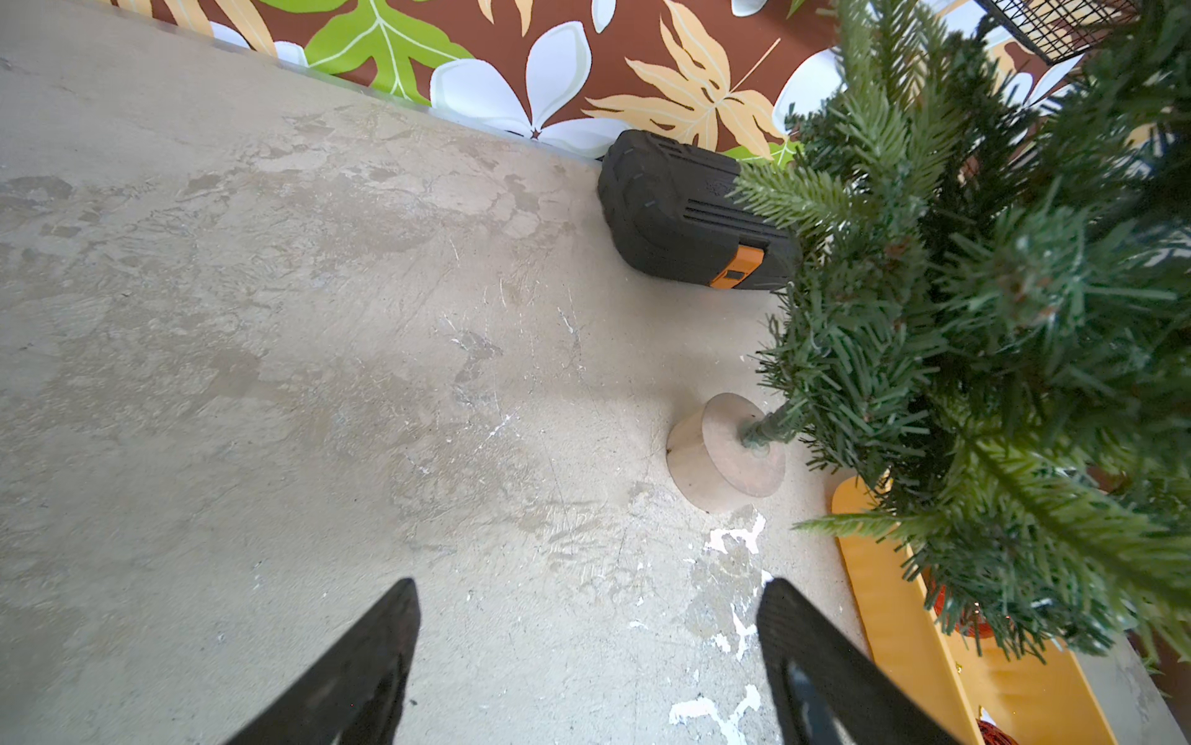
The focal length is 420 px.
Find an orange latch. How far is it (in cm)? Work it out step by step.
Pixel: (750, 257)
Edges: (723, 288), (755, 248)
Span in pixels = √((755 − 723)² + (288 − 248)²) = 51 px
Actual span ≈ 5.1 cm
Depth = focal length × actual span / span in pixels = 420 × 5.1 / 51 = 42.0 cm
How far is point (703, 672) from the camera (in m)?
0.269
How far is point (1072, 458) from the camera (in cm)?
11.5
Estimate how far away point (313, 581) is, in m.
0.210
